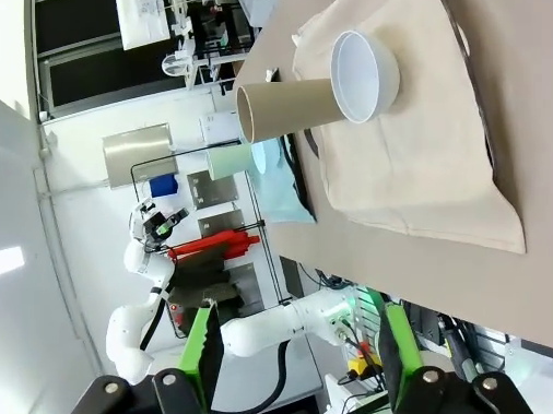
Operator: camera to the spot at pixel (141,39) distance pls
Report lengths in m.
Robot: Approximately 3.038 m.
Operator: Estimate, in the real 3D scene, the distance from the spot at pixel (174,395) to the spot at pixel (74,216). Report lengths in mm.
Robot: roughly 4623 mm
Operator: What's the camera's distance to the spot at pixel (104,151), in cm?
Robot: The camera is 419.0 cm from the spot at pixel (104,151).
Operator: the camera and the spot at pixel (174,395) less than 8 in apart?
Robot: Yes.
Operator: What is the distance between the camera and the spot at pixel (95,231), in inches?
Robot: That's 164.4 in.
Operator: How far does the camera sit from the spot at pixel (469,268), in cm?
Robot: I'd say 49.8 cm.
